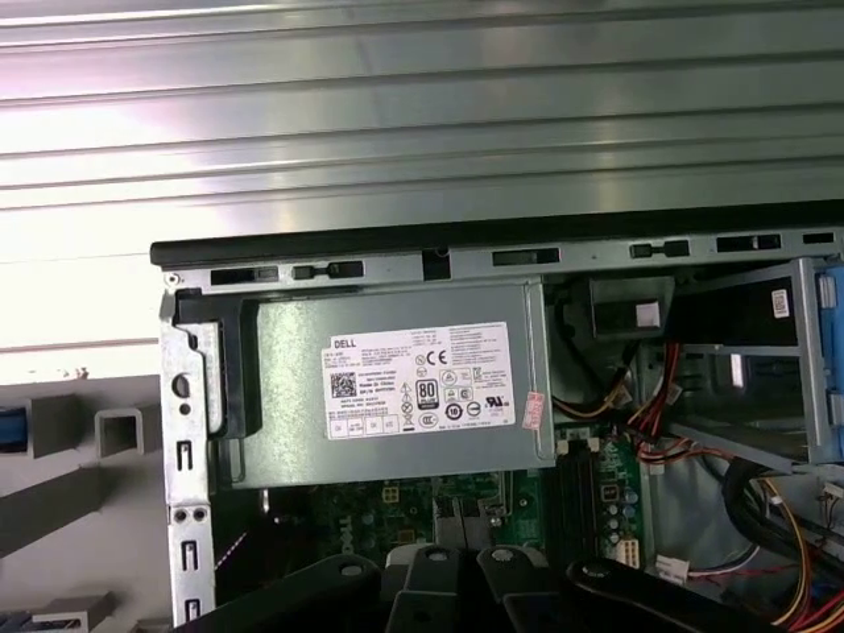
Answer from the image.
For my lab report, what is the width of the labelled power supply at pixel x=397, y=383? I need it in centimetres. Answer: 7.7 cm.
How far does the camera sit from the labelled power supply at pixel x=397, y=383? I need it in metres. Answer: 0.215 m.
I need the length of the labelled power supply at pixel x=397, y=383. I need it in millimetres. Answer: 119 mm.
